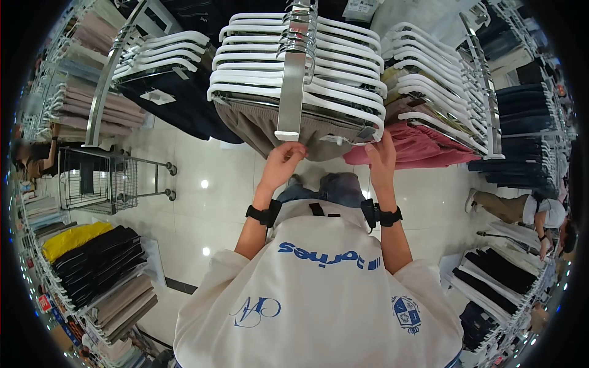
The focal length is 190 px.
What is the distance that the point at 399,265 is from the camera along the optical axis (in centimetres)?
35.7

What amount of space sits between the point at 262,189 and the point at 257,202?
33 mm

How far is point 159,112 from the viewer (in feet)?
1.746

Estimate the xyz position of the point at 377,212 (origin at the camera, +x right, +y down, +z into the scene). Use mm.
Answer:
(189, 68, 403)

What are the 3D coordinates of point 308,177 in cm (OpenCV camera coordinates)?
(9.6, -4.0, 139.4)

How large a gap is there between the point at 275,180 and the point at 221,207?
1293 mm

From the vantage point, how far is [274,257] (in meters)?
0.296

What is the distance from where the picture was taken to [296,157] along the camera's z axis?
423 mm

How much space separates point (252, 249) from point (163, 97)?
1.659ft

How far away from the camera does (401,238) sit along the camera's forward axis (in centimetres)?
37.1

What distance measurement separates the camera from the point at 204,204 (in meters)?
1.529

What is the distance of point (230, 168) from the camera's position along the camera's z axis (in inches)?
56.30

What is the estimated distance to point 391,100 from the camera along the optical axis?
0.402 metres

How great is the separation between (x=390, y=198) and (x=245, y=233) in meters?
0.328

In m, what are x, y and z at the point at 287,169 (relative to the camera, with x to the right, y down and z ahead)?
(-0.017, -0.030, 0.415)

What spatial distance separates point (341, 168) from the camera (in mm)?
1468
